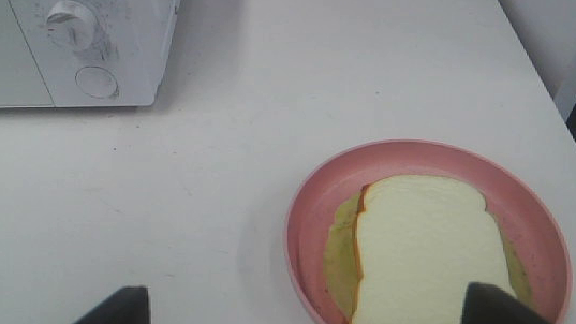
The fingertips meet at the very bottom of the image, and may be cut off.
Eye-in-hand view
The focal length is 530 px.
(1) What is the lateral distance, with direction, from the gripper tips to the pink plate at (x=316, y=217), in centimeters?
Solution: That's 1.6 centimeters to the right.
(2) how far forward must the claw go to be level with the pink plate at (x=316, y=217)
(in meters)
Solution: Roughly 0.292 meters.
